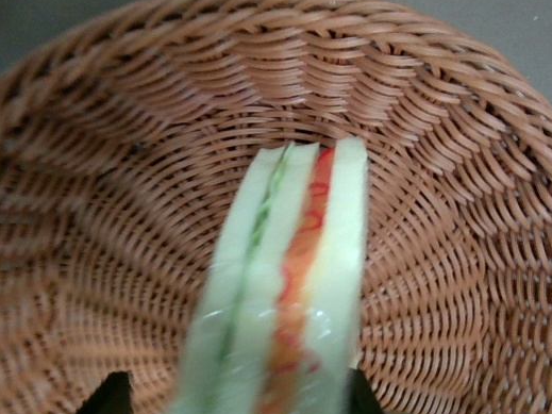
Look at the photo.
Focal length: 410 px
> Along the viewing direction, how far away is the woven basket at (109,236)? In cm, please.
19.5
> Say the depth of the surface at (494,364). In cm, please.
20.0
> Would the sandwich at (288,290) be more than 9 cm from the camera in this shot? Return a boolean.
true
> what depth is the surface at (7,137) at
In cm, please.
15.3
> If you stretched a string from the surface at (281,132) straight to the woven basket at (109,236), how long would it be? In cm, please.
9.4
> Compute the depth of the surface at (199,60) in camera coordinates. In cm, please.
15.9
> Nearer to camera: the surface at (176,344), or the surface at (236,344)?
surface at (236,344)
